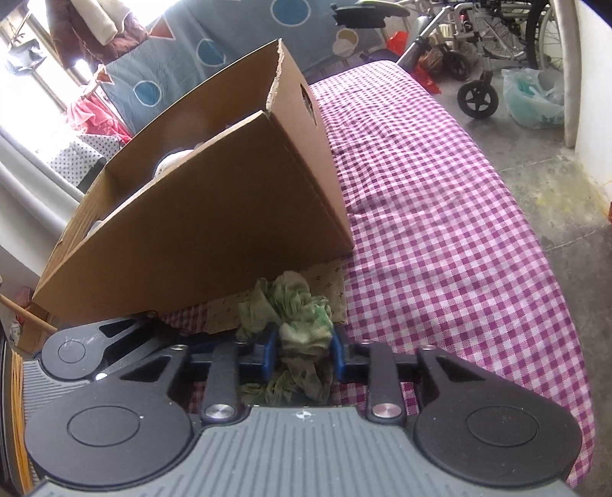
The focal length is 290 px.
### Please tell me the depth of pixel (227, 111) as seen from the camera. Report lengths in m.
Around 0.342 m.

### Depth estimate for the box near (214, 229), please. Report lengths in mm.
I'd say 164 mm.

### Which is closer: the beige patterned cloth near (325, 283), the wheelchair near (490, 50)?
It's the beige patterned cloth.

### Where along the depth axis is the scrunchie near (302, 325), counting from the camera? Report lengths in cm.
13.6 cm.

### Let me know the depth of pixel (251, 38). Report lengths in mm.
The depth is 1182 mm.

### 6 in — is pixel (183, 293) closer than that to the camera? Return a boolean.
False

